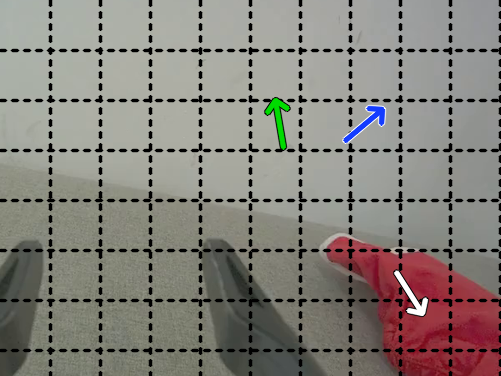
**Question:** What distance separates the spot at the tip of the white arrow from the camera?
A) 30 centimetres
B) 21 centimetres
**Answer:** A

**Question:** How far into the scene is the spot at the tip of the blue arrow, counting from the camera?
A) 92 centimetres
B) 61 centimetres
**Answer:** B

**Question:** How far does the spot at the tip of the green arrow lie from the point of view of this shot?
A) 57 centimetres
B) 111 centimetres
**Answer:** A

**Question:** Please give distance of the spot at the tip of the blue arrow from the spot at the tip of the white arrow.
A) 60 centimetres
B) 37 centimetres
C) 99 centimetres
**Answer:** B

